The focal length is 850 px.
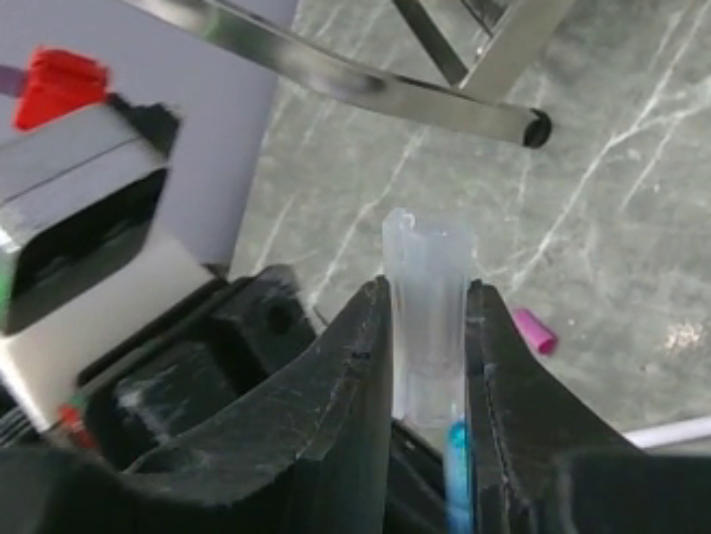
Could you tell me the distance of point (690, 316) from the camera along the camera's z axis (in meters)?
0.41

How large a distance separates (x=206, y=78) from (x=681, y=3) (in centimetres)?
41.5

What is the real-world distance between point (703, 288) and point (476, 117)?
0.488ft

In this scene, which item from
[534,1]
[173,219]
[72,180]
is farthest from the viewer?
[173,219]

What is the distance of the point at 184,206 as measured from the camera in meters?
0.75

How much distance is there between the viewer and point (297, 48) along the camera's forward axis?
39.4cm

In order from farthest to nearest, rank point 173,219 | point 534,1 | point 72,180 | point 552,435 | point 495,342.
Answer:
point 173,219 → point 534,1 → point 72,180 → point 495,342 → point 552,435

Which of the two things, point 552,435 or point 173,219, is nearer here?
point 552,435

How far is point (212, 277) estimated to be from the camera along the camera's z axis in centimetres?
24.1

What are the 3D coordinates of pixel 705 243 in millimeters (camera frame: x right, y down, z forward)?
(173, -11, 402)

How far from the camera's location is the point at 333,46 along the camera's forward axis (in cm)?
65.2

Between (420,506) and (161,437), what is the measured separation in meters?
0.07

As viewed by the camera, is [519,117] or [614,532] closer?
[614,532]

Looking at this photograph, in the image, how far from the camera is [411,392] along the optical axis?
0.16m

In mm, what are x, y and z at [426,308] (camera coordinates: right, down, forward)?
(13, 7, 148)

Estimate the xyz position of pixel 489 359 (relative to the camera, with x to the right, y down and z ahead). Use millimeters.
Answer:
(17, 11, 105)

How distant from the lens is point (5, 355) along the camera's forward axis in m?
0.20

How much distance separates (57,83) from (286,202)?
0.48 m

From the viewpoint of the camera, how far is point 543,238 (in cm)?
48.4

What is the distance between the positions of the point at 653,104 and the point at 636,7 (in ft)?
0.18

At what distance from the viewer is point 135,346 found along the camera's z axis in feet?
0.73

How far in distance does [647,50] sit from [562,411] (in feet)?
1.28

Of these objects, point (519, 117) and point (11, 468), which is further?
point (519, 117)
